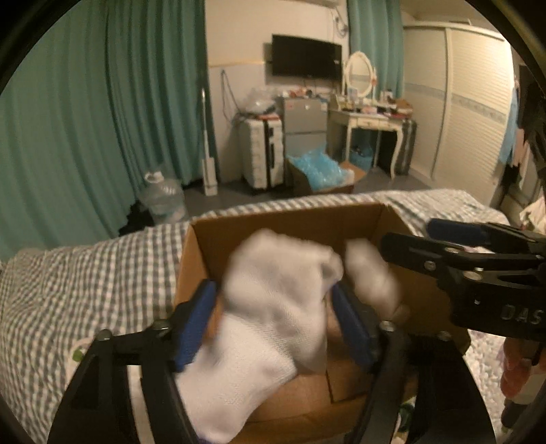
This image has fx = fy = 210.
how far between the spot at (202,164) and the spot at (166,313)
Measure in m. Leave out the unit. 1.69
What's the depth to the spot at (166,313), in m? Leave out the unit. 0.23
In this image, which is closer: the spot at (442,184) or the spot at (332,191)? spot at (332,191)
